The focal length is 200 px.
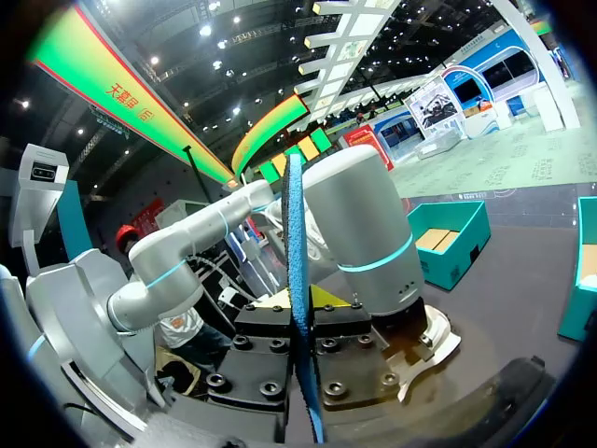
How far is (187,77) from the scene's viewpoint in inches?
159.73

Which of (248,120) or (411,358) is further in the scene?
(248,120)

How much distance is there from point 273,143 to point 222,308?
23.809 ft

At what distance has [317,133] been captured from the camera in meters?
7.780

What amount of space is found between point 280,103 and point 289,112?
24.76 inches

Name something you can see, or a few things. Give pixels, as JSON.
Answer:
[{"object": "insole", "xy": [296, 272]}]

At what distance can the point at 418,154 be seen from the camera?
19.289ft

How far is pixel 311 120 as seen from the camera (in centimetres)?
812.8

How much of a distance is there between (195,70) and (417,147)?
766.6cm

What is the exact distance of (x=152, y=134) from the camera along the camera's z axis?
14.692 ft

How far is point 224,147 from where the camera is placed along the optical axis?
768.8cm

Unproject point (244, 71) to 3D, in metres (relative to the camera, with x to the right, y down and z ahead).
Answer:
(-1.859, -4.610, 4.955)

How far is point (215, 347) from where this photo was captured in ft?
3.637

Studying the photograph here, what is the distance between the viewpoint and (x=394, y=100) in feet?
26.455

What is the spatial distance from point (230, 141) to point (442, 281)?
8.705 metres

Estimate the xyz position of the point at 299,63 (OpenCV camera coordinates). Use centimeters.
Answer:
(-10.0, -545.0, 564.9)

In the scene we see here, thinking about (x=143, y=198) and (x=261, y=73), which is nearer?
(x=261, y=73)

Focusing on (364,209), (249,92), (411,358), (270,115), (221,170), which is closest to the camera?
(364,209)
